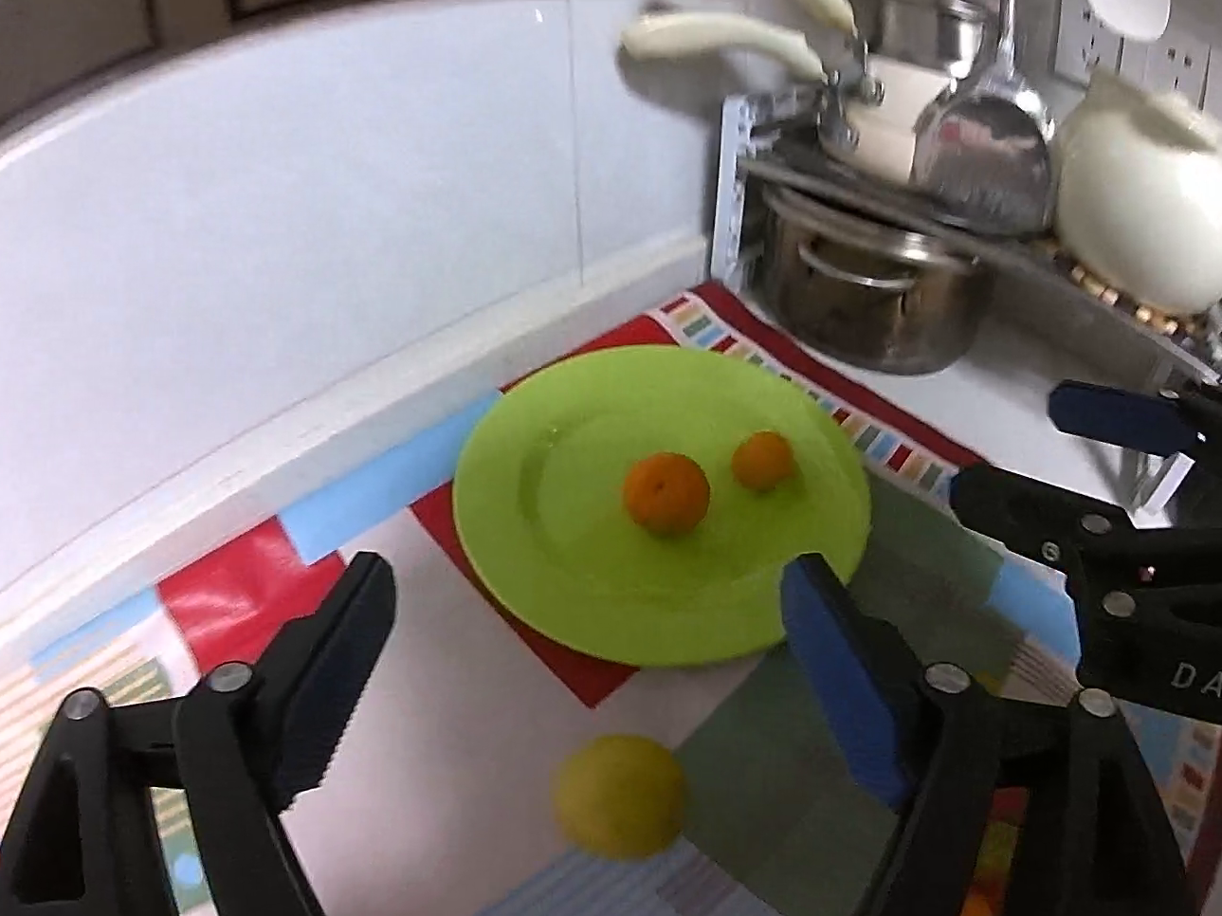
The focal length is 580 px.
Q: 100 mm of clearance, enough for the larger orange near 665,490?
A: Yep.
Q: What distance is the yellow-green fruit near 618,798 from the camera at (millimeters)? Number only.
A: 159
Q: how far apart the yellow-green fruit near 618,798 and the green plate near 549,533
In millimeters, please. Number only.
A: 151
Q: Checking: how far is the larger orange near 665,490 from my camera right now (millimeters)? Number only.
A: 275
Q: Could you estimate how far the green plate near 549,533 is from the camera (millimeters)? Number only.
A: 292
